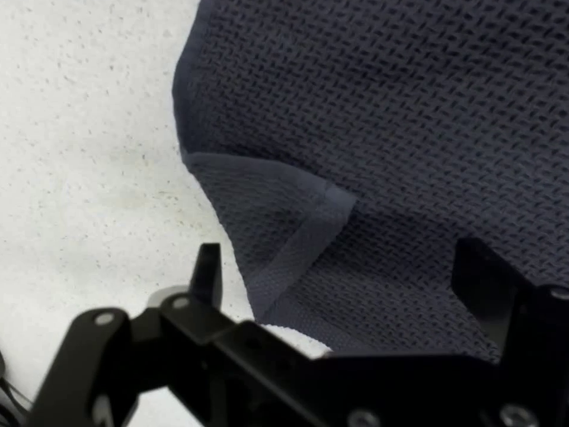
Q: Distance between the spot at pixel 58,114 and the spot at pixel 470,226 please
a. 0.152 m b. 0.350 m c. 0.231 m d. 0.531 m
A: c. 0.231 m
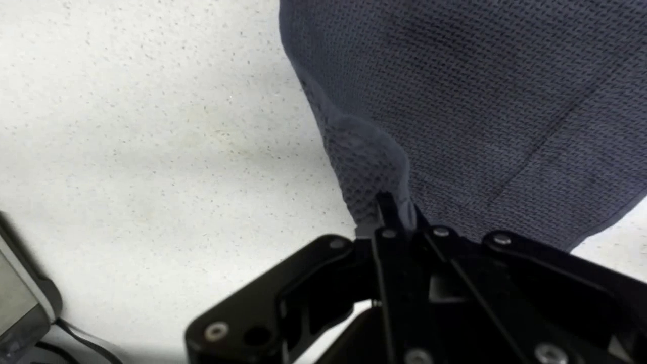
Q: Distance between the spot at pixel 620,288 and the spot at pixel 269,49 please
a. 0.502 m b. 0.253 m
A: b. 0.253 m
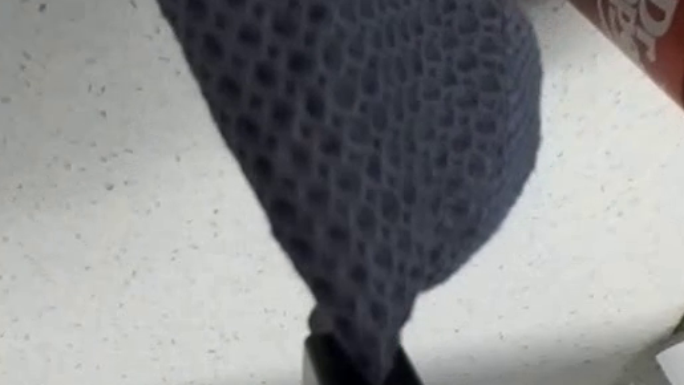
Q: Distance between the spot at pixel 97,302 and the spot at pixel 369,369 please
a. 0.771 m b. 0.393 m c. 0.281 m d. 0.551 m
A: c. 0.281 m
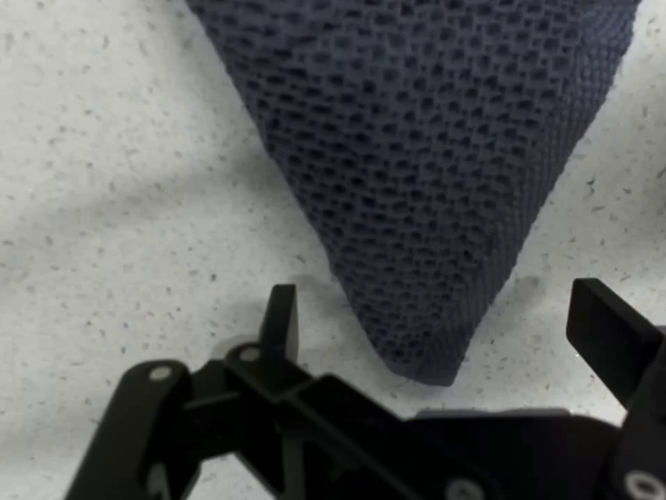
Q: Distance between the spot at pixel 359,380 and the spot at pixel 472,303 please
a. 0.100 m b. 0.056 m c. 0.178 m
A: b. 0.056 m
